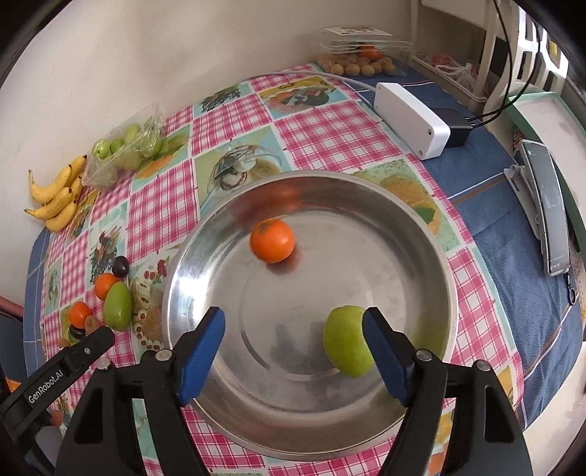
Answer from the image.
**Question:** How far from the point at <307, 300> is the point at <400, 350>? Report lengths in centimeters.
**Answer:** I get 11.1 centimeters.

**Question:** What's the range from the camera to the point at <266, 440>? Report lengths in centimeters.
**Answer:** Estimated at 11.8 centimeters.

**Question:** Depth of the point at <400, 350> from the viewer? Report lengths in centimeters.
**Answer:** 7.1 centimeters.

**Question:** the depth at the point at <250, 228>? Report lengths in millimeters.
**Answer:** 205 millimeters, roughly.

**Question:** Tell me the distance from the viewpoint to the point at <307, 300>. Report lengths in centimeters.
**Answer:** About 17.9 centimeters from the camera.

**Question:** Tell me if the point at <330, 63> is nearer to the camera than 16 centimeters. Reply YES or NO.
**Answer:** NO

